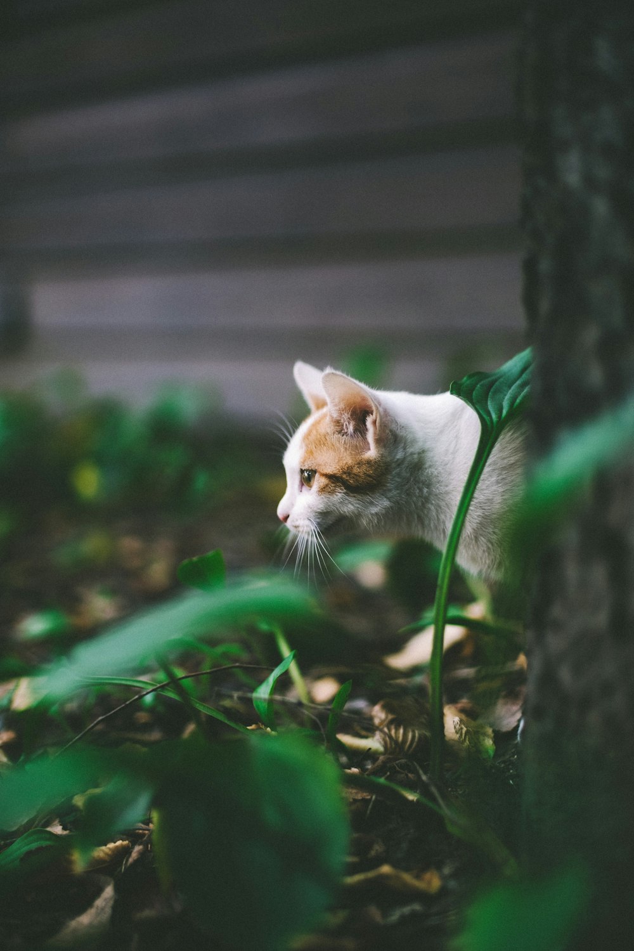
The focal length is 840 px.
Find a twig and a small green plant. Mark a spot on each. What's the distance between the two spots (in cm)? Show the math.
Twig: pixel (156, 688), depth ≈ 54.3 cm
Small green plant: pixel (494, 418), depth ≈ 52.5 cm
Offset across the image ≈ 27.8 cm
Depth offset = 54.3 - 52.5 = 1.8 cm
Distance = sqrt(offset across the image^2 + depth offset^2) = sqrt(27.8^2 + 1.8^2) = 27.9 cm
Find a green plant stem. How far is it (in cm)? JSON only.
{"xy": [444, 597], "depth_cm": 51.2}
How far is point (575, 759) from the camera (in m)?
0.437
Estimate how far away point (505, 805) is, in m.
0.500
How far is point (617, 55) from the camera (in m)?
0.424
